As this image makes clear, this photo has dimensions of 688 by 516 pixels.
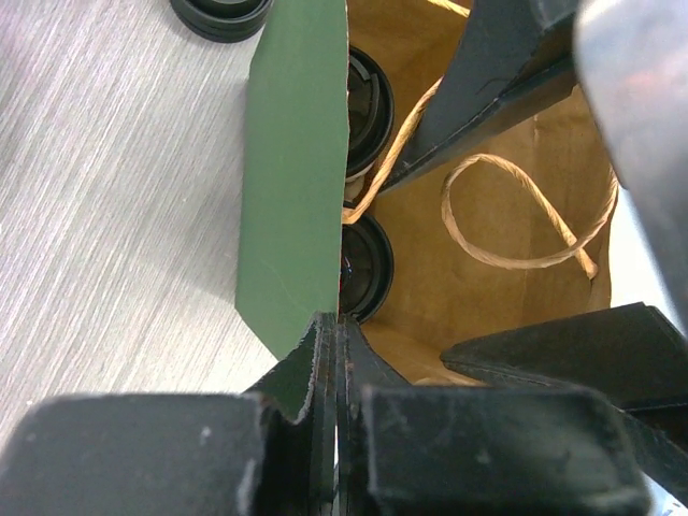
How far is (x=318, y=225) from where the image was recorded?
15.8 cm

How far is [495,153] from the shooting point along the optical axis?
0.711ft

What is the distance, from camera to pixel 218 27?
1.135 ft

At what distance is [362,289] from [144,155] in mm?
237

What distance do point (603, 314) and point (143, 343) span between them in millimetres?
363

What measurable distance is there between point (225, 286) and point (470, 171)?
250 millimetres

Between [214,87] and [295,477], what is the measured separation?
38.4cm

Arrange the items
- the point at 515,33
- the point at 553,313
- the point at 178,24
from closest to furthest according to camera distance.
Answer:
the point at 515,33 < the point at 553,313 < the point at 178,24

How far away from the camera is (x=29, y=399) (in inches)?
14.21

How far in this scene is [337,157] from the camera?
0.454 ft

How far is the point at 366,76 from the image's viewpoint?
244 millimetres

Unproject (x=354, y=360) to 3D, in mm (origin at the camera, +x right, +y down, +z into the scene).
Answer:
(2, 22, 92)

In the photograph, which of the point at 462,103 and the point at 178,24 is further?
the point at 178,24

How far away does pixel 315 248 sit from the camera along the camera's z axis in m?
0.161

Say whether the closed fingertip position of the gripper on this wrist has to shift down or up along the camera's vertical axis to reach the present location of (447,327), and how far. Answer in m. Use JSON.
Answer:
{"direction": "down", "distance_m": 0.024}

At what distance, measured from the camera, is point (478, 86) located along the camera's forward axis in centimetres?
9.7

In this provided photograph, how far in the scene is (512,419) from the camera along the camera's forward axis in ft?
0.107

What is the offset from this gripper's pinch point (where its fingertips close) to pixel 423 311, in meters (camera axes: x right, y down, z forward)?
(0.057, 0.017, 0.140)

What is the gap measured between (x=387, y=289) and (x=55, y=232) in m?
0.287

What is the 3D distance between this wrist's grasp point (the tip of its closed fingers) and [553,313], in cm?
11.1

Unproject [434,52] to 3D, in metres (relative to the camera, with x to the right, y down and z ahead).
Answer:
(0.056, -0.129, 0.261)

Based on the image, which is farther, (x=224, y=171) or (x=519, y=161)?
(x=224, y=171)

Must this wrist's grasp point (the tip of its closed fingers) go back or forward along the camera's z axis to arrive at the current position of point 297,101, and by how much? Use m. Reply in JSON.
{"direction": "forward", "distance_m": 0.029}

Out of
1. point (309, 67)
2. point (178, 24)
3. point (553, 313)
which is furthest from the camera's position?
point (178, 24)

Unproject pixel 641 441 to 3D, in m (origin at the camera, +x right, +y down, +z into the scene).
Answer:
(0.068, 0.041, 0.095)

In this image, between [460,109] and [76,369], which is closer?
[460,109]

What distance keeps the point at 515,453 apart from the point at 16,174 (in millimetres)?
427
